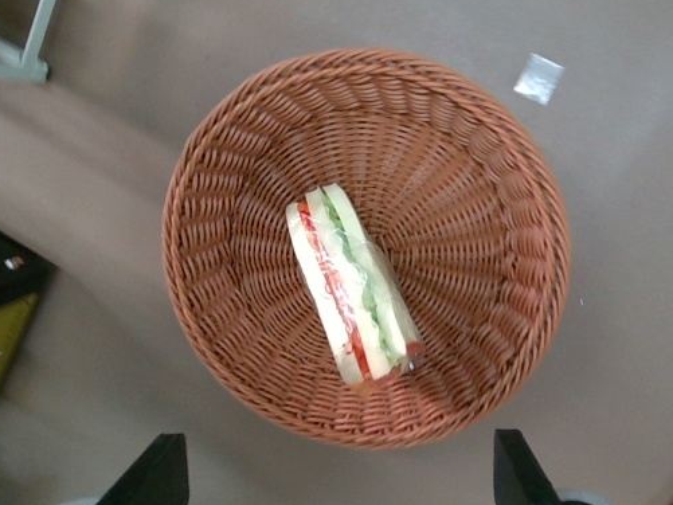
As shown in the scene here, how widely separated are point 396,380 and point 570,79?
0.270m

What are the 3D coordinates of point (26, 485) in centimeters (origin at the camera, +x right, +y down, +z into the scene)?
(-31.0, 23.4, 54.8)

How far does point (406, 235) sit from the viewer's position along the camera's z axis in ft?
1.312

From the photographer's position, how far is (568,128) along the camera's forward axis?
0.375 meters

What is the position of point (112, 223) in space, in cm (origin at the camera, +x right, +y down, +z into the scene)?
(-19.2, -2.5, 46.2)

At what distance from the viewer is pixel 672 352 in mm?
399

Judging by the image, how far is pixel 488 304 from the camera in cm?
40.4

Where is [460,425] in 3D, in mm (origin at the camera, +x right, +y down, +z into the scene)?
(93, 130, 386)

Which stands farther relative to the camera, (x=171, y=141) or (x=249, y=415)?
(x=249, y=415)

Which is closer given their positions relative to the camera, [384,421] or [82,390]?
[384,421]

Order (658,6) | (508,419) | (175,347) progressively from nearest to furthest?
(658,6) → (508,419) → (175,347)

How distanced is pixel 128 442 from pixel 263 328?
193 mm

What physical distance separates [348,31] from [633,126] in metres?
0.223

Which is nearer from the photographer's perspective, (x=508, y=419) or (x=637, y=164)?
(x=637, y=164)

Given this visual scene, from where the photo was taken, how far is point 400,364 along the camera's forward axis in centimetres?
31.5

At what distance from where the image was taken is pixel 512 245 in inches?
15.13

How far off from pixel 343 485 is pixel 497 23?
0.414m

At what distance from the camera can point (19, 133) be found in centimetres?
45.9

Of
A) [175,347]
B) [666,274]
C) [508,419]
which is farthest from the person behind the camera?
[175,347]

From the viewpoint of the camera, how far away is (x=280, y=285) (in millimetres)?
430

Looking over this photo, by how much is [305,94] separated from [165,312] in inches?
9.19

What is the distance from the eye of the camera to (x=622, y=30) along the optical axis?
354 mm

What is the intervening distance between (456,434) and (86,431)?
35.1 centimetres
